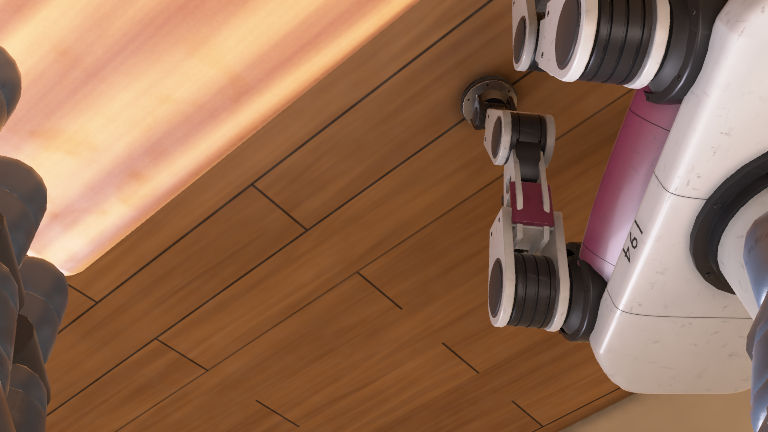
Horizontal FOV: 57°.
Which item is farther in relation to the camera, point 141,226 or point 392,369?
point 392,369

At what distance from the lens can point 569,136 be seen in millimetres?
1295

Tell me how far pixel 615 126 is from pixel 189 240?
2.720 ft

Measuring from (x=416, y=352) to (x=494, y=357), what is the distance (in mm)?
188

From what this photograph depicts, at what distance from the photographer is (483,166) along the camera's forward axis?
1.321 metres

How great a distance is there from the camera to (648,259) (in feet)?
2.406

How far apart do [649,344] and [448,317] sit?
778 mm

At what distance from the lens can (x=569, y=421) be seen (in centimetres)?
184.7

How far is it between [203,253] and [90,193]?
991 mm

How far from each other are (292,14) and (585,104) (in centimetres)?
98.0

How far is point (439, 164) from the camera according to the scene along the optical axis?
1310 mm

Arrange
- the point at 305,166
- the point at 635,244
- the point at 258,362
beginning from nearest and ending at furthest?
the point at 635,244 < the point at 305,166 < the point at 258,362

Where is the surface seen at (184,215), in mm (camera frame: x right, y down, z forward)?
(-376, -1, 1336)

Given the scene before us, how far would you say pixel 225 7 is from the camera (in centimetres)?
36.2

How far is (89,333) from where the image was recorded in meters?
1.508

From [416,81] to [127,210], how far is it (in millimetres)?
825

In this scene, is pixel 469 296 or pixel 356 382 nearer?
pixel 469 296

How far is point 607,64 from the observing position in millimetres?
644

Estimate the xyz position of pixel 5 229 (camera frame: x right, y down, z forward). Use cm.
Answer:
(-6.0, 0.2, 11.2)

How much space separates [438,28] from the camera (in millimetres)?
1145

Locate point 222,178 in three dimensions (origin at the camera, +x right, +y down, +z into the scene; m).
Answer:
(-0.294, -0.068, 1.291)

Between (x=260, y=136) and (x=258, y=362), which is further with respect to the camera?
(x=258, y=362)

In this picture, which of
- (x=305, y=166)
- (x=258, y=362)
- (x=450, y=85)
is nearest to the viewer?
(x=450, y=85)
